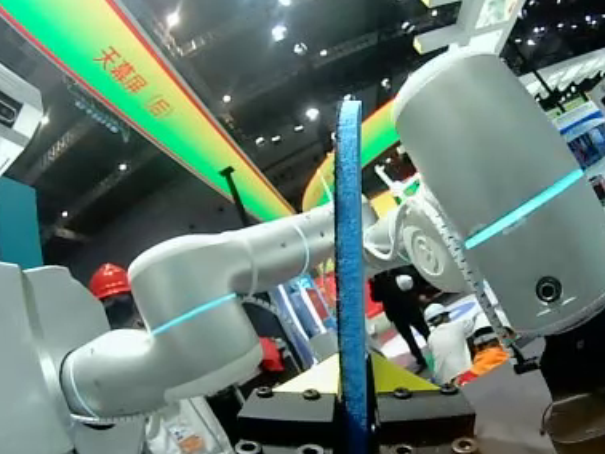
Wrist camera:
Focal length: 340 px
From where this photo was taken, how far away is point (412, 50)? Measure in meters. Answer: around 6.624 meters
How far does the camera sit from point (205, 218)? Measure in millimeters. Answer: around 7945 millimeters
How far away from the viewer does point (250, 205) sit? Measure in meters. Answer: around 8.404 meters
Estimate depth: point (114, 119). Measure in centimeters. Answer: around 510.8 centimeters
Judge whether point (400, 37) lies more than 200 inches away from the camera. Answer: yes
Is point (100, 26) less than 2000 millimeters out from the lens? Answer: no
